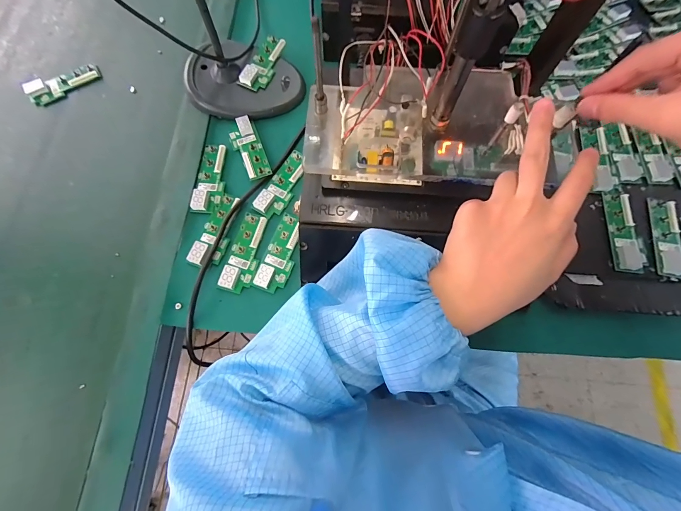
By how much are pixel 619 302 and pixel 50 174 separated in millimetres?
720

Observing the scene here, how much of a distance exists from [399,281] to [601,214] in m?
0.337

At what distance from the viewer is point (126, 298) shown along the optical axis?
36.8 cm

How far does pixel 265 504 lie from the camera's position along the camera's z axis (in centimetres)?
18.1

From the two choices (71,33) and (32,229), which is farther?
(71,33)

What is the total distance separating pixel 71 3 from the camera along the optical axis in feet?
1.722

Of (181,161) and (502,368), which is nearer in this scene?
(181,161)

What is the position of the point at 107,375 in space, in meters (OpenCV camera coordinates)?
(-0.260, 0.133, 0.352)

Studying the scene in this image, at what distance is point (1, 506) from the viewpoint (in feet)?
1.102

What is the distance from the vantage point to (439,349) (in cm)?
20.7

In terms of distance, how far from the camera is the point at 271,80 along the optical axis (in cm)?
45.5

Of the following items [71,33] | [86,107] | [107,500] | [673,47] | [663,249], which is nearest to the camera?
[673,47]

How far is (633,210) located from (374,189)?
0.326 metres

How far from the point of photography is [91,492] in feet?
1.018

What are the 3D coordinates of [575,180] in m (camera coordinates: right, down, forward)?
(0.171, -0.055, 0.231)

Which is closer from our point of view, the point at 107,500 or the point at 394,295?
the point at 394,295

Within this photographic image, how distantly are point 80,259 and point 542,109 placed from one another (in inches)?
20.00

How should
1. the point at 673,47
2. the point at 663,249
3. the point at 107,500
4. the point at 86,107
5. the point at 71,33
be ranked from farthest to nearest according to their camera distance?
1. the point at 71,33
2. the point at 86,107
3. the point at 663,249
4. the point at 107,500
5. the point at 673,47

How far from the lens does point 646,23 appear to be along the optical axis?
1.598ft

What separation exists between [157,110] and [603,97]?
1.673 feet

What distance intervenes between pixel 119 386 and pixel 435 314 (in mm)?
345

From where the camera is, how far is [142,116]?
447 millimetres

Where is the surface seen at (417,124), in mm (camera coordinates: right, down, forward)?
(78, -133, 321)
